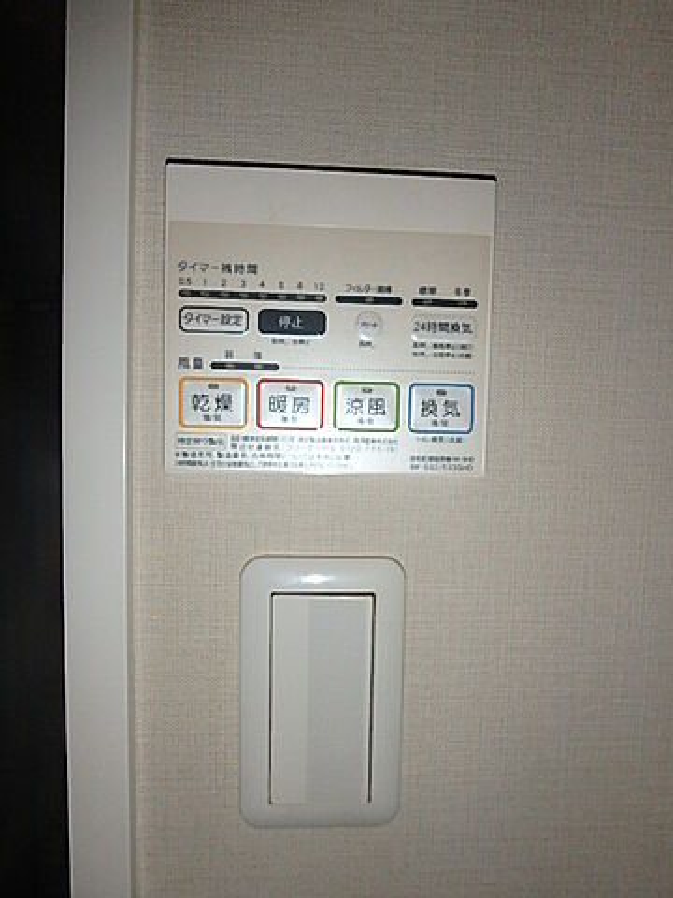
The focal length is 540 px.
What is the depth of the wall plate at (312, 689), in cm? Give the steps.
Edges: (322, 556), (322, 826)
Actual size ≈ 11.3 cm
Apparent size = 826 - 556 = 270 px
Distance from the camera = focal length × actual size / apparent size = 540 × 11.3 / 270 = 22.6 cm
